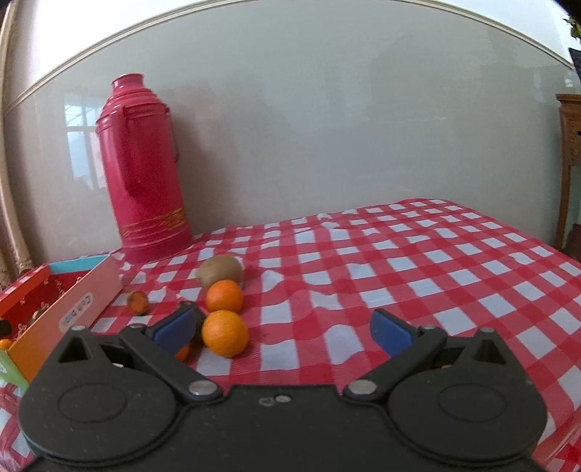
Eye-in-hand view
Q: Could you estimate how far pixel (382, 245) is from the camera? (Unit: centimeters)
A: 37.7 cm
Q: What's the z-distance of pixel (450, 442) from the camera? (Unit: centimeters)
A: 3.4 cm
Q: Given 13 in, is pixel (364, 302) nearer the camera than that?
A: yep
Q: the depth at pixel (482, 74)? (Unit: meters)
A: 0.470 m
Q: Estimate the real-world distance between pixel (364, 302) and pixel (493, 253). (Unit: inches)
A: 8.5 in
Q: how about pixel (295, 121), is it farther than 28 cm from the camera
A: yep
